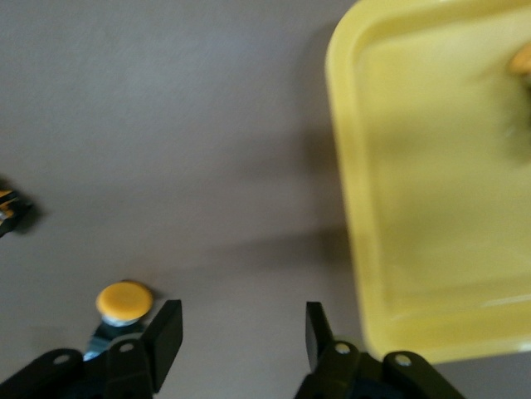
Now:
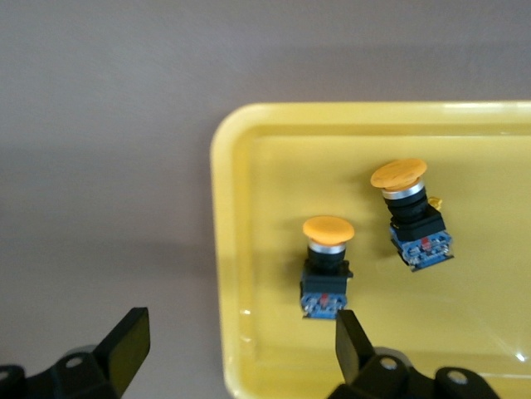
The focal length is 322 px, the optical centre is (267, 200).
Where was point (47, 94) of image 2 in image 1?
[109, 49]
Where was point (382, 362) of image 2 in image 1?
on the gripper
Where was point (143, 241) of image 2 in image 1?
[245, 203]
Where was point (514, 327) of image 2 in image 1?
out of view
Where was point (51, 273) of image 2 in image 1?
[145, 263]
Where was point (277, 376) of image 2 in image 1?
[420, 326]
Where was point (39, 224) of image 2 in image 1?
[123, 210]
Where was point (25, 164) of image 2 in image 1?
[96, 141]
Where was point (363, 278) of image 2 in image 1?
[506, 193]
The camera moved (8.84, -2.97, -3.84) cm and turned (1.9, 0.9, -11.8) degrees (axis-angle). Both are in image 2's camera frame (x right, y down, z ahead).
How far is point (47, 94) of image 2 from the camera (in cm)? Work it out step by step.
Same point in image 1: (109, 49)
Lens distortion: small
With the camera's turn undone = (109, 49) rotated by (-1.9, -0.9, 11.8) degrees = (138, 32)
Disparity in x = 138 - 47 = 91 px
Pixels from centre = 138 - 267 = -129 px
Depth = (focal length * move right - pixels from centre * move ahead) / disparity = (322 * 8.84 - (-129) * (-3.84)) / 91 = (2846.48 - 495.36) / 91 = 2351.12 / 91 = 25.8 cm
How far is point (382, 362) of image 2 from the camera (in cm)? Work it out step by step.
Same point in image 1: it moves with the camera, so can't triangulate
Depth ~ 10.6 cm
